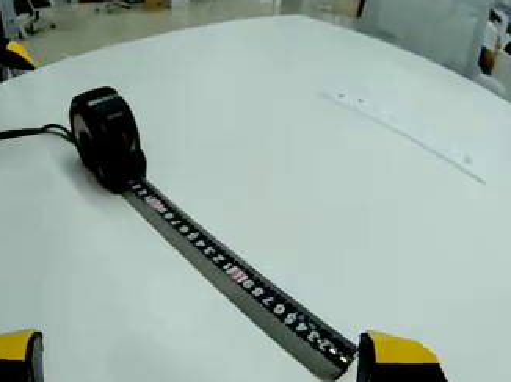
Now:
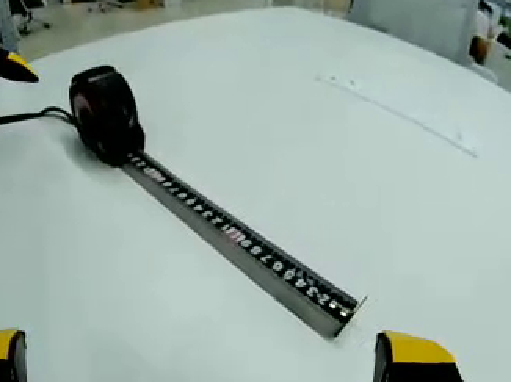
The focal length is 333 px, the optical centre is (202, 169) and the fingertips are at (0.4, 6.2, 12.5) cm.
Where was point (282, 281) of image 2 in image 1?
[283, 325]
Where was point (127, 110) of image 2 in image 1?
[127, 136]
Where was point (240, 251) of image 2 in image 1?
[241, 292]
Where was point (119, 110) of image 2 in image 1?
[119, 136]
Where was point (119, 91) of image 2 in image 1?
[120, 116]
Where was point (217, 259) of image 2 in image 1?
[217, 296]
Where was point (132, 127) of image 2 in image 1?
[133, 153]
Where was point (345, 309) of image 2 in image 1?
[345, 355]
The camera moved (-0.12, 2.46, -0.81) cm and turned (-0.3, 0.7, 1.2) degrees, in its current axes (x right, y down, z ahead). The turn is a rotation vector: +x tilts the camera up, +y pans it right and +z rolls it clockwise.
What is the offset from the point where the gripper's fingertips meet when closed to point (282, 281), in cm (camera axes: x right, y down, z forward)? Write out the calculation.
In image 1: (283, 325)
Lens distortion: too large to triangulate
Depth by eye ≈ 20.6 cm
Right of the camera ≈ 5.3 cm
Down from the camera ≈ 7.4 cm
Offset = (right, down, depth) - fingertips = (5.3, 7.4, 20.6) - (0.4, 6.2, 12.5) = (4.9, 1.2, 8.1) cm
If I closed now, would that point be between the fingertips? no
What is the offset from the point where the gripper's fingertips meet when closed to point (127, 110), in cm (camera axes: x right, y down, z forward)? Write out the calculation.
In image 1: (127, 136)
Lens distortion: small
With the camera's turn undone = (127, 136) rotated by (0.3, -0.7, -1.2) degrees = (122, 136)
Disparity in y = 136 - 110 = 26 px
Pixels from centre = 136 - 169 = -33 px
Depth = (focal length × move down - pixels from centre × move ahead) / disparity = (333 × 2.46 - (-33) × (-0.81)) / 26 = (819.18 - 26.73) / 26 = 792.45 / 26 = 30.5 cm
Right of the camera ≈ -7.1 cm
Down from the camera ≈ -5.6 cm
Offset = (right, down, depth) - fingertips = (-7.1, -5.6, 30.5) - (0.4, 6.2, 12.5) = (-7.5, -11.8, 18.0) cm
If I closed now, would that point be between the fingertips? no
